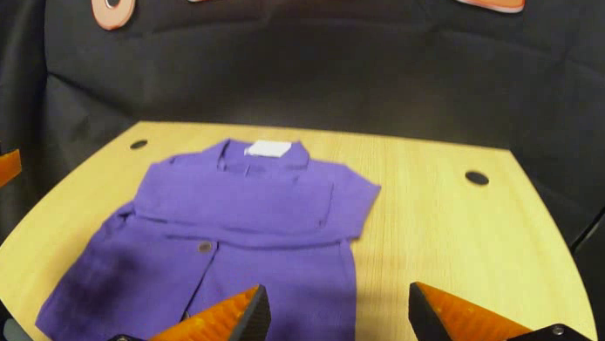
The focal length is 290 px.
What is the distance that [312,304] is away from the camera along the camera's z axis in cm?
28.3

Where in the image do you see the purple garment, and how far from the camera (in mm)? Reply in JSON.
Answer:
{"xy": [245, 261], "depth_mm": 337}

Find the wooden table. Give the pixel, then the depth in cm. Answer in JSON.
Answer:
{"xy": [467, 243], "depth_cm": 35.0}

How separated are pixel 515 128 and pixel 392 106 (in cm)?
31.0

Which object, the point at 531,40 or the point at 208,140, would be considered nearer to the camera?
the point at 531,40

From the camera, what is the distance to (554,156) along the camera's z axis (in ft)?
1.67

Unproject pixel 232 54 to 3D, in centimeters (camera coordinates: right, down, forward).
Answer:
(-15.9, -28.6, 55.5)

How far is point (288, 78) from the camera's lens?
0.58 m

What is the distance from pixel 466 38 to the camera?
1.317 feet

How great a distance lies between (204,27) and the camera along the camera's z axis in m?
0.51

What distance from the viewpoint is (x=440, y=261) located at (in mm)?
326

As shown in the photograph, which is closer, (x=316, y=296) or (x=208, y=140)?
(x=316, y=296)

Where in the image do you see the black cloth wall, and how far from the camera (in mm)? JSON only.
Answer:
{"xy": [380, 69], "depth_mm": 510}

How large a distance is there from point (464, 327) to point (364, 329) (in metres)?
0.21

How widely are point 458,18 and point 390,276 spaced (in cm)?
49.5

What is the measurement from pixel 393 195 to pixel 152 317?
421 millimetres

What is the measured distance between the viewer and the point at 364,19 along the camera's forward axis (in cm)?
43.3

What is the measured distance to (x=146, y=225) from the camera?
0.39m

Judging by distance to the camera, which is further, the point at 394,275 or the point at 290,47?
the point at 290,47

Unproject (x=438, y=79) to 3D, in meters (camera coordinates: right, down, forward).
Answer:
(0.268, -0.210, 0.490)
